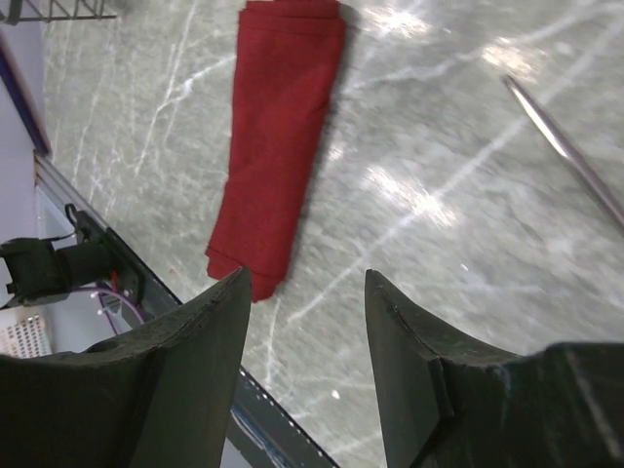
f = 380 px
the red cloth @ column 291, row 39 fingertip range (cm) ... 20.0
